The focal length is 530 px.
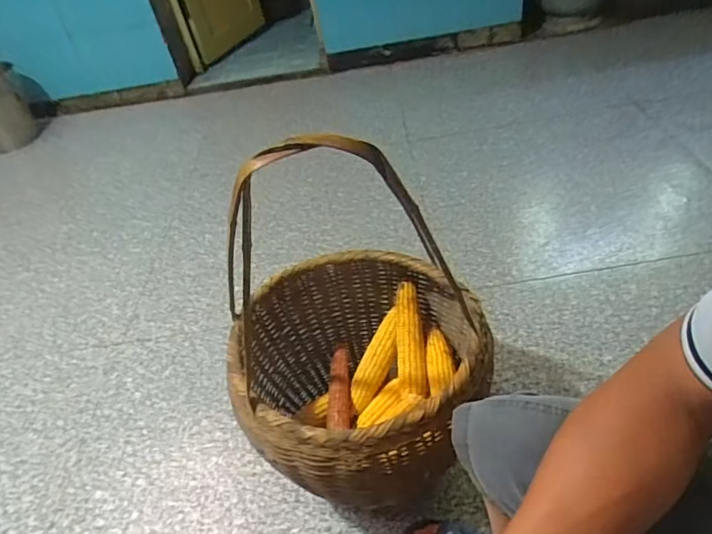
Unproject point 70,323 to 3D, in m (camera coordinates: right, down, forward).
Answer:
(-0.703, 0.140, 1.350)

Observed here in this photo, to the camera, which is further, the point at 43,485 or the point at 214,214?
the point at 214,214

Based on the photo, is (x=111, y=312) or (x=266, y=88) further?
(x=266, y=88)

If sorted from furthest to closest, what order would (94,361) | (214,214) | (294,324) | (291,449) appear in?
(214,214)
(94,361)
(294,324)
(291,449)

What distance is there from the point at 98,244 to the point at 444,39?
1625 mm

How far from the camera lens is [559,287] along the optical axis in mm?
1214

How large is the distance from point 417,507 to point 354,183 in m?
0.997

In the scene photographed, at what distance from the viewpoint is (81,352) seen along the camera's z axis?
1.279 m

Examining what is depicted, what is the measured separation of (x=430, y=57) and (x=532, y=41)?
463 millimetres

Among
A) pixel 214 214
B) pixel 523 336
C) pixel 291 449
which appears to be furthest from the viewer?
pixel 214 214

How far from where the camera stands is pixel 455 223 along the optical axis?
1.454 metres

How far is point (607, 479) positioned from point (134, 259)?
1412mm

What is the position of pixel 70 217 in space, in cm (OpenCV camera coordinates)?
(-89.6, -15.7, 172.1)

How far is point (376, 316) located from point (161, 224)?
85.4 cm

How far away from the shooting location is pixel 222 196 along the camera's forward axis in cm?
164.7

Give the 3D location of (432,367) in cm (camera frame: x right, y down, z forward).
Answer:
(12.9, 16.6, 88.0)

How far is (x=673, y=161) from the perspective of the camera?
59.95 inches

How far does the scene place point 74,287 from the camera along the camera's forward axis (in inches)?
56.96

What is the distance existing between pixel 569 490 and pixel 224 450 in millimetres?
813

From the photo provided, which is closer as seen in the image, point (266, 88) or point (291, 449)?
point (291, 449)

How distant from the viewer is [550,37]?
7.374ft

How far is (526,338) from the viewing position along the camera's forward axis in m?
1.115

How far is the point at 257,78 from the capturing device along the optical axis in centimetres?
216.4
